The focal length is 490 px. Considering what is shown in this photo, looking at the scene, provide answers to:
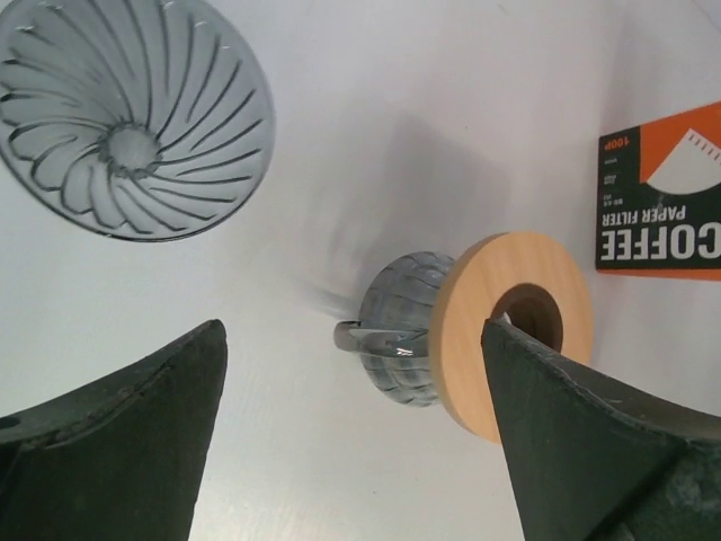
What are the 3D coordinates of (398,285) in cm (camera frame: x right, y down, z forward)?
(2.5, 1.0, 31.9)

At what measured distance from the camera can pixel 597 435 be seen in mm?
79

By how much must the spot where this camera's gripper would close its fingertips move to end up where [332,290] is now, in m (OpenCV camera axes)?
(-0.017, -0.005, 0.183)

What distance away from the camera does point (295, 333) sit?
0.320 metres

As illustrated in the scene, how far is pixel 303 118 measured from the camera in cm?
32.2

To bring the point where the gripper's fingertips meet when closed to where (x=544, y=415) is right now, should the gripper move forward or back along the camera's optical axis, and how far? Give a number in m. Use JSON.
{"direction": "back", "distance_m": 0.049}

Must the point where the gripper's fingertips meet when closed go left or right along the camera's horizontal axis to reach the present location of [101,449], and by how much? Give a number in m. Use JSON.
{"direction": "left", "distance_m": 0.040}

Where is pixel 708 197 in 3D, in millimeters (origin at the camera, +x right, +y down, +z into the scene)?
(273, -57, 377)

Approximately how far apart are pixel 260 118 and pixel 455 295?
5.06 inches

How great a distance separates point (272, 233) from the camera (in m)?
0.311

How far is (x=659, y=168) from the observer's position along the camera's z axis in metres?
0.413

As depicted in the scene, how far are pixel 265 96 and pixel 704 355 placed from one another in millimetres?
599

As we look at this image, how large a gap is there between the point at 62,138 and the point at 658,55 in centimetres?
57.8

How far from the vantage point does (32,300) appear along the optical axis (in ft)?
0.814

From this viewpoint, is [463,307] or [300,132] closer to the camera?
[463,307]

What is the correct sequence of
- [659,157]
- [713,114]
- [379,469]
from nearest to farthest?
[379,469] → [713,114] → [659,157]

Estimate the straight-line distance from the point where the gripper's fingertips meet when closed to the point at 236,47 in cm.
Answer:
14.7

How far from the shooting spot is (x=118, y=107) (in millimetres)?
234

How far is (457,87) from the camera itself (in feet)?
1.267

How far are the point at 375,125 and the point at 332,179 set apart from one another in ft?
0.178

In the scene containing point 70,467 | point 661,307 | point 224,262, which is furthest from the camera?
point 661,307

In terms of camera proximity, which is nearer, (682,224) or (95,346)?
(95,346)

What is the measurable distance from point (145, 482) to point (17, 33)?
178mm

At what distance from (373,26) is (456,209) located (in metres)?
0.149

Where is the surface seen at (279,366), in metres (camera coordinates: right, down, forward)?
(-0.052, 0.062, 0.314)

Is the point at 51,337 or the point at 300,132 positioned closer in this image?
the point at 51,337

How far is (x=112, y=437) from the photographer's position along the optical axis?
8.0cm
